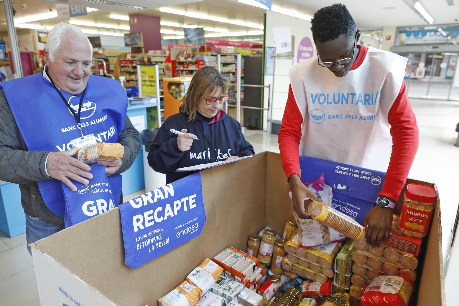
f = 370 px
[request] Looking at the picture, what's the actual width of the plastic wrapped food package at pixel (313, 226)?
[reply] approx. 0.20 metres
